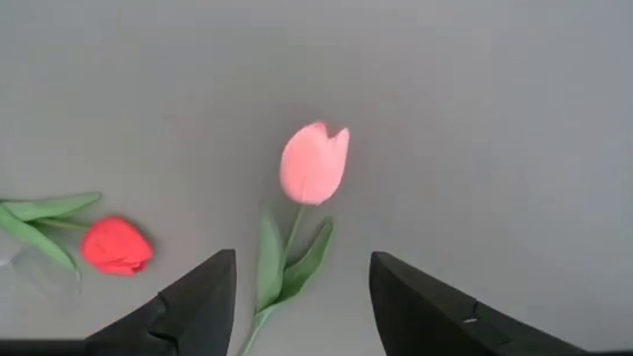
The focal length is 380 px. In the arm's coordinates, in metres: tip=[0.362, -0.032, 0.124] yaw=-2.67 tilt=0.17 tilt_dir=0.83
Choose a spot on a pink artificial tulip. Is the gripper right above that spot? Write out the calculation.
Pink artificial tulip: at (313, 156)
Going straight down, the gripper lands at: (320, 158)
Offset right in the picture ~ -0.004 m
Offset up in the picture ~ 0.001 m
Picture right, in the arm's axes = (cos(yaw), sin(yaw)) = (cos(-2.67), sin(-2.67)) = (-0.891, -0.454)
Picture up, in the arm's axes = (-sin(yaw), cos(yaw)) = (0.454, -0.891)
Move = offset right * picture right + offset up * picture up = -0.004 * (-0.891, -0.454) + 0.001 * (0.454, -0.891) = (0.004, 0.001) m
Target = tip + move = (0.362, -0.032) + (0.004, 0.001) = (0.366, -0.031) m
Distance to move = sqrt(0.004**2 + 0.001**2) = 0.004 m
Lined up (within 0.02 m)? 0.004 < 0.02, so yes
